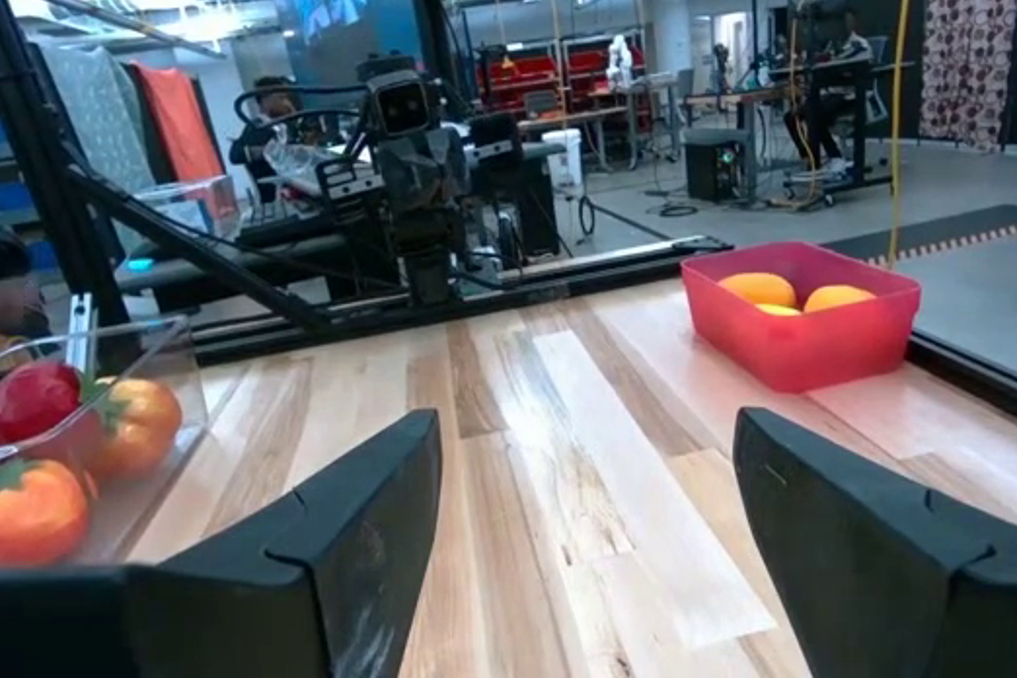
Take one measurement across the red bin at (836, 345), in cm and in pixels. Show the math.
Real span ≈ 18.4 cm
Edge pixels: (699, 334), (919, 292)
Apparent span = √((919 - 699)² + (334 - 292)²) = 224 px
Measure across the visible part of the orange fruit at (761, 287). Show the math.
Real span ≈ 6.6 cm
Edge pixels: (719, 282), (793, 292)
Apparent span = √((793 - 719)² + (292 - 282)²) = 75 px
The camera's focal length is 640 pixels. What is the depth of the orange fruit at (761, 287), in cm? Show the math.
Depth = focal length · real span / apparent span = 640 · 6.6 / 75 = 56.3 cm
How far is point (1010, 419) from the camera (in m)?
0.409
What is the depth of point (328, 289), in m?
0.988
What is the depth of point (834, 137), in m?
4.538
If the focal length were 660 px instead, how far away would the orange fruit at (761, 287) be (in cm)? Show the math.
Depth = focal length · real span / apparent span = 660 · 6.6 / 75 = 58.1 cm
